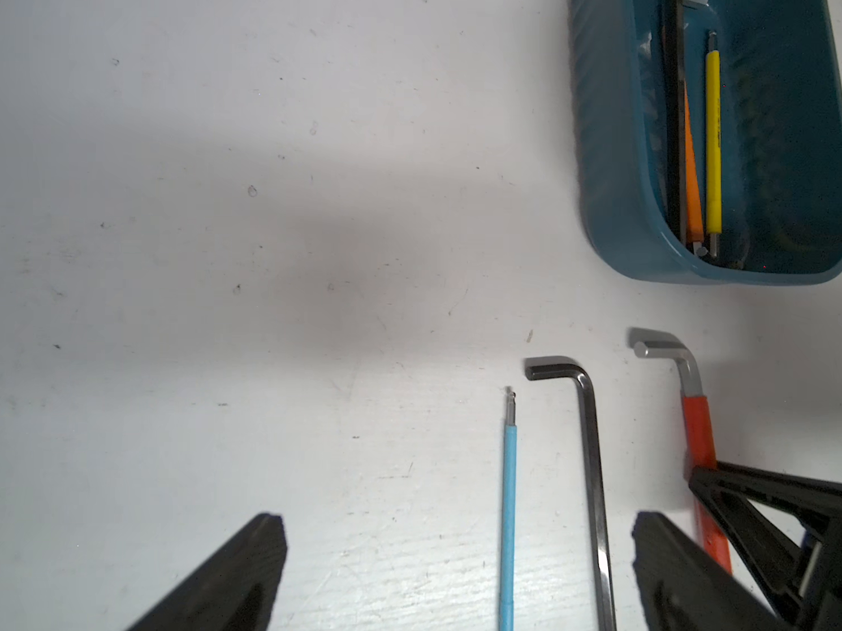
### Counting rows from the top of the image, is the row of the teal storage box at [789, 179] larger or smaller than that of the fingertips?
smaller

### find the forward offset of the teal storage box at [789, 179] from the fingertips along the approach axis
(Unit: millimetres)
approximately 207 mm

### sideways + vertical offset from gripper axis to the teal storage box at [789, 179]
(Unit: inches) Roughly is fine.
right: 9 in, up: 2 in

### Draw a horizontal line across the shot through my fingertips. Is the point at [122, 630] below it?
yes

